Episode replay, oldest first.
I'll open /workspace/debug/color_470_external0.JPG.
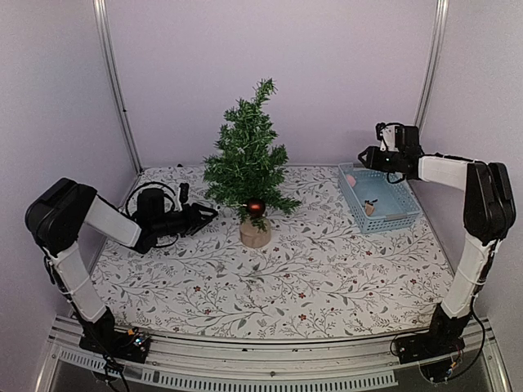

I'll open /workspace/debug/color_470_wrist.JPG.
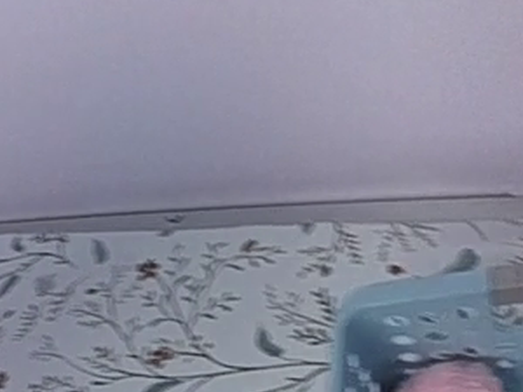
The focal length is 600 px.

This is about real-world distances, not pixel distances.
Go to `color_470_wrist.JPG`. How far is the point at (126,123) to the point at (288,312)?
~6.8 in
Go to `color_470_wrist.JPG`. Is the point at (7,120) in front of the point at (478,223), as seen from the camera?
nope
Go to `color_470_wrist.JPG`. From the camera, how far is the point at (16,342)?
~16.7 in
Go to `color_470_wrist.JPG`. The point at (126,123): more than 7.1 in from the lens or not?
yep
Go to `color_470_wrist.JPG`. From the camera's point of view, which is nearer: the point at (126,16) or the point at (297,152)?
the point at (126,16)
